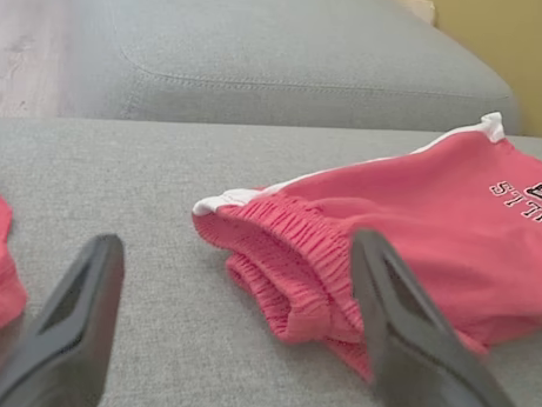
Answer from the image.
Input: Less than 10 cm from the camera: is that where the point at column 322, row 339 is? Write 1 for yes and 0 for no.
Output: 0
